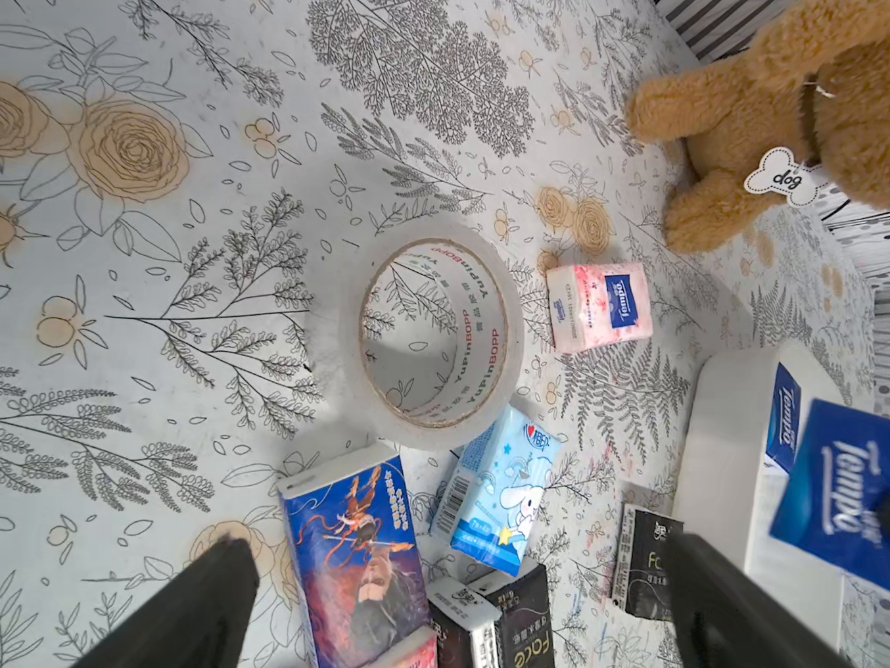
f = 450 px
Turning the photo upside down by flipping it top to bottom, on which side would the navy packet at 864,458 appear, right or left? Right
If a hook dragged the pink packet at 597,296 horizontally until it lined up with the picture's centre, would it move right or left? Left
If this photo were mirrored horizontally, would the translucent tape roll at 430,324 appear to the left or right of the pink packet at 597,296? Right
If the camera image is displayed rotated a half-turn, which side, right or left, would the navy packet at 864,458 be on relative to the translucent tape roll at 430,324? Left
